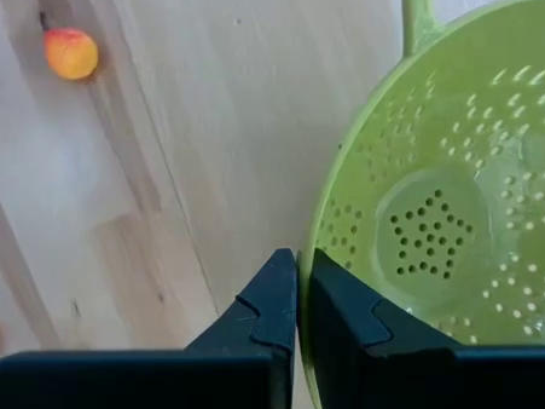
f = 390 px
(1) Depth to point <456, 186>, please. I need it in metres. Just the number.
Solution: 0.157
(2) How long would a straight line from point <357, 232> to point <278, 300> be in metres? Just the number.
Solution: 0.076
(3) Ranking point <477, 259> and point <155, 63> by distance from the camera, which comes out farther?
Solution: point <155, 63>
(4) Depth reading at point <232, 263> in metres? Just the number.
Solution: 0.304
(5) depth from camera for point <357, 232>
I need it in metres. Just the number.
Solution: 0.145
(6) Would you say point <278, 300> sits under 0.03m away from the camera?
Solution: No
